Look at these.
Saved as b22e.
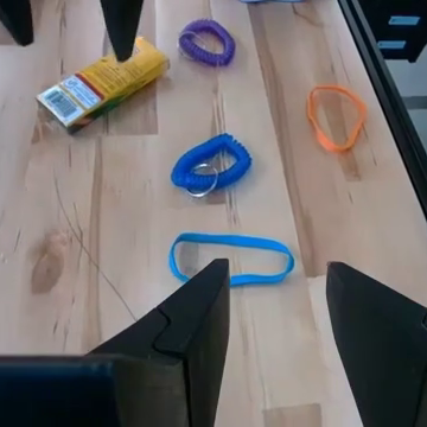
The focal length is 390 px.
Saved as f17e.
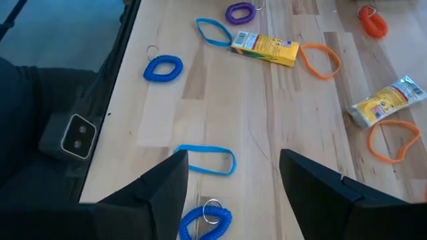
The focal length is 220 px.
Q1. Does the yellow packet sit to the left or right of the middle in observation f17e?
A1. Right.

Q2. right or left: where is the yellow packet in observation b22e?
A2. Left.

